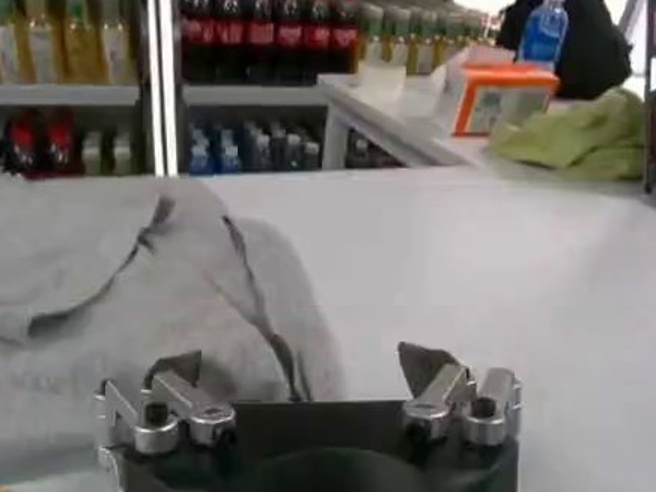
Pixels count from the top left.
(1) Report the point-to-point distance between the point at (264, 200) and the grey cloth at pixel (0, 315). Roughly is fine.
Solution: Around 9 in.
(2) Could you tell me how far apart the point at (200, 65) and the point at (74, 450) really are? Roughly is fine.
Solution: Around 43 in.
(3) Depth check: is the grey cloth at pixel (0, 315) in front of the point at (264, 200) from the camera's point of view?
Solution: Yep.
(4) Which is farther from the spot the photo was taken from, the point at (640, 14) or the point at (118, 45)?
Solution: The point at (640, 14).
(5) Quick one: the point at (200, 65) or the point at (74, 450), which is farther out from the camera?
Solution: The point at (200, 65).
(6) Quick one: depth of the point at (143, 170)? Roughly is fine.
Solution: Around 47 in.
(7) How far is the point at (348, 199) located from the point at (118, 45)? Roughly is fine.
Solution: Around 33 in.
